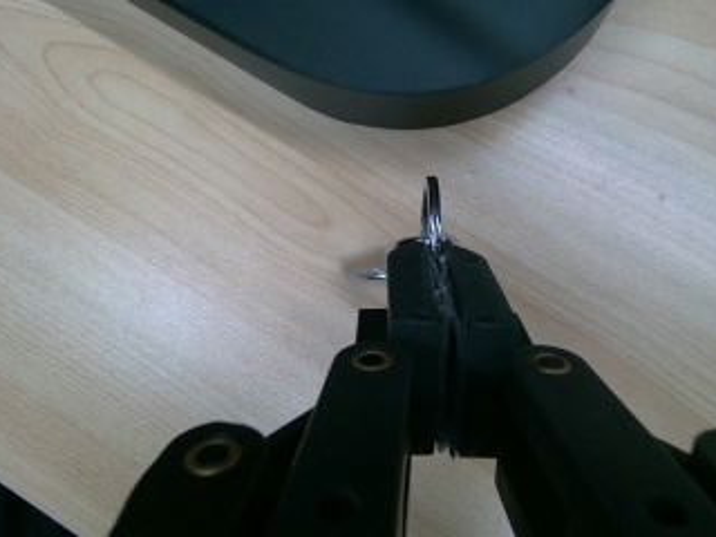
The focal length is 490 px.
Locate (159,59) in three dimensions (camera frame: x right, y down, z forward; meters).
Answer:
(-0.070, -0.075, 0.178)

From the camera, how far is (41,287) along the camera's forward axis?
179 mm

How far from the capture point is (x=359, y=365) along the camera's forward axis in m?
0.074

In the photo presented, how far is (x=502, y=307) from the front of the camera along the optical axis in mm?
82

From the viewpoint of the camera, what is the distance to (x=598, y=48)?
0.155 metres

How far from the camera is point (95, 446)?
0.172m

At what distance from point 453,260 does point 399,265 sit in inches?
0.49

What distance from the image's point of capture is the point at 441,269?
0.336 feet

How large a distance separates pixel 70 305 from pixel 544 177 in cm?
16.8

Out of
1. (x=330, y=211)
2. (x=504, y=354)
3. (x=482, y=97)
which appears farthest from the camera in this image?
(x=330, y=211)

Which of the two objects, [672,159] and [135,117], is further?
[135,117]

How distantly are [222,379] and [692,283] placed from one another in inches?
6.14

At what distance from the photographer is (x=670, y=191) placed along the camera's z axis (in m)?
0.149

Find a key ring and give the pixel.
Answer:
(430,211)

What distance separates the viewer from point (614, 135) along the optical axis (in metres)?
0.153

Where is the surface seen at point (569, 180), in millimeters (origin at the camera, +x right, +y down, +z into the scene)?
(69, -29, 154)

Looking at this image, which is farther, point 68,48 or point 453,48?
point 68,48

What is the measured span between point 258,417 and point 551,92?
145mm
